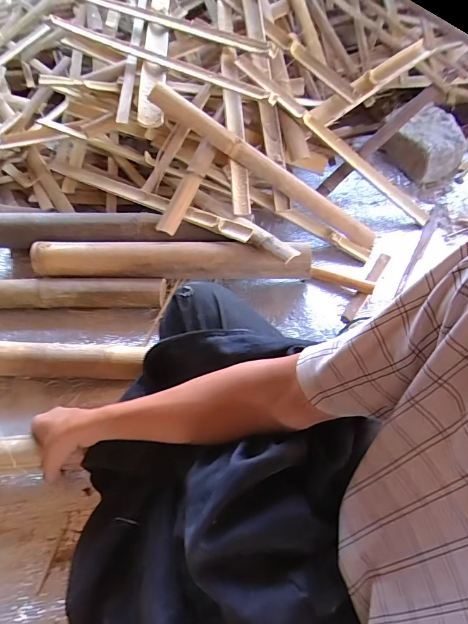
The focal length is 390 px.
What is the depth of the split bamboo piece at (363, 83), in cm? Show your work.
Endpoints: (315, 121), (423, 46)
True size ≈ 28.5 cm
Size in the image = sqrt((423 - 315)^2 + (121 - 46)^2) = 131 px
Depth = focal length * true size / size in the image = 390 * 28.5 / 131 = 84.8 cm
